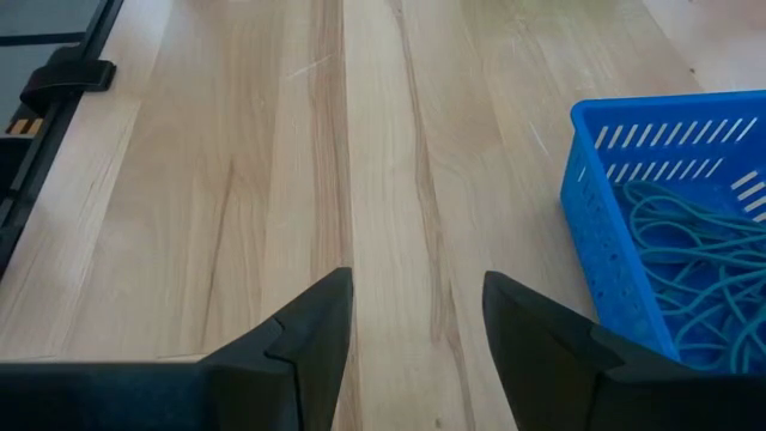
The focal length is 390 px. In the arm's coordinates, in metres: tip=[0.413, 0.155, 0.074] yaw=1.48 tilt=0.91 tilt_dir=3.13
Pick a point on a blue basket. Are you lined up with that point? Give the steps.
Blue basket: at (605, 258)
Spot straight below the gripper: (424, 347)
Gap right in the image ~ 0.076 m
Gap up in the image ~ 0.027 m
Image right, in the arm's axes = (cos(yaw), sin(yaw)) = (cos(1.48), sin(1.48)) = (0.091, 0.996)
Image up, in the arm's axes = (-sin(yaw), cos(yaw)) = (-0.996, 0.091)
Move = gap right * image right + gap up * image up = 0.076 * (0.091, 0.996) + 0.027 * (-0.996, 0.091) = (-0.020, 0.078) m
Goal = tip + move = (0.413, 0.155) + (-0.020, 0.078) = (0.393, 0.233) m
Distance to move = sqrt((-0.020)**2 + 0.078**2) = 0.081 m
Lined up (within 0.02 m)? 0.081 >= 0.02, so no
